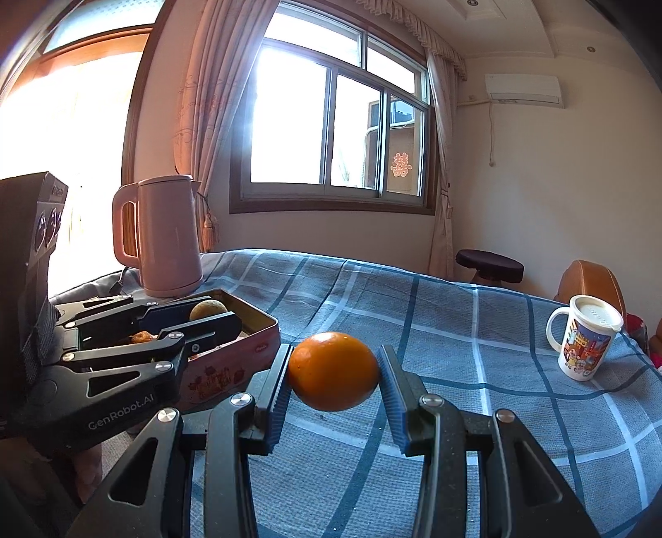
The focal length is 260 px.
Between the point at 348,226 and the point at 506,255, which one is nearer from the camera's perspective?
the point at 348,226

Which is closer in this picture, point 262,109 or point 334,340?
point 334,340

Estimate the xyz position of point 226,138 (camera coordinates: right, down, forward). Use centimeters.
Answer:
(-47.5, -64.7, 90.9)

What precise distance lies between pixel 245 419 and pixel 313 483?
0.387 feet

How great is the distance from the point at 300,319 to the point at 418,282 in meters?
0.198

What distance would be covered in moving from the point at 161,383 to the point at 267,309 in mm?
315

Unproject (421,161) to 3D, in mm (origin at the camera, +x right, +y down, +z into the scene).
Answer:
(795, -1124, 2021)

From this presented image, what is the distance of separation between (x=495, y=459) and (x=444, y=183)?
247.4 centimetres

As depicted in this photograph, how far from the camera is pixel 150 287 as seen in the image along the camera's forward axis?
0.404m

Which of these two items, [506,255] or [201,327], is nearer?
[201,327]

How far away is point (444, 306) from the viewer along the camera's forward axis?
0.365m

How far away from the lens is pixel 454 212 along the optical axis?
2313mm

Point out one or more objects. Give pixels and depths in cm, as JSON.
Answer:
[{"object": "tin", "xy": [248, 351], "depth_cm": 23.5}]

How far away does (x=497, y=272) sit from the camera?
1.639 meters

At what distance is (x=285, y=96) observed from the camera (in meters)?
1.160

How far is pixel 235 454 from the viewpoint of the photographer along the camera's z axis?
0.053 m

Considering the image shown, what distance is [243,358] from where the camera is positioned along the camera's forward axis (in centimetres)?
23.1

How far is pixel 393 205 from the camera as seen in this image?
6.089ft
